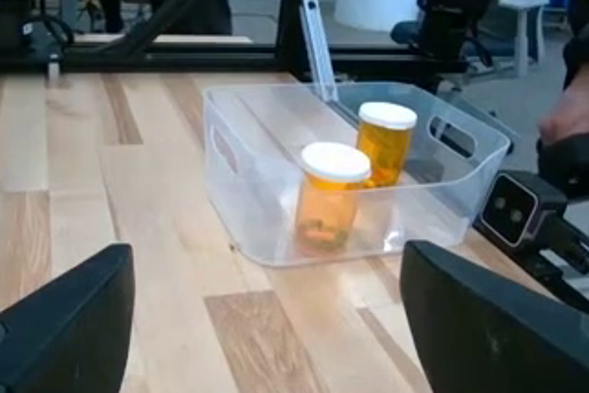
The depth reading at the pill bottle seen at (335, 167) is 386 mm.
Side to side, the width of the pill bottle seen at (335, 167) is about 37 mm.
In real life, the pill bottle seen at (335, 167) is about 75 mm long.
